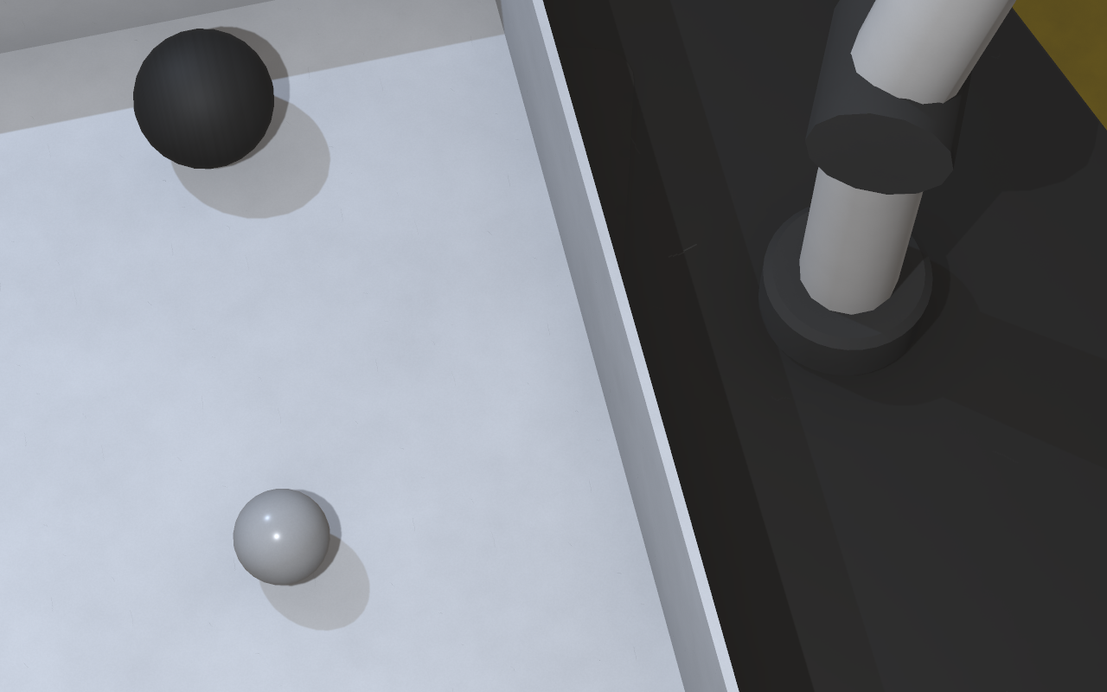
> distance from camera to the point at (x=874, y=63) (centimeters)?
99.0
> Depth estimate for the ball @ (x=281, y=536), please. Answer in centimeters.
110.4
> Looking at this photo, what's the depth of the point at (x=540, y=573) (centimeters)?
114.1
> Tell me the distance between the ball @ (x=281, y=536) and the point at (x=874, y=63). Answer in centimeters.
33.1
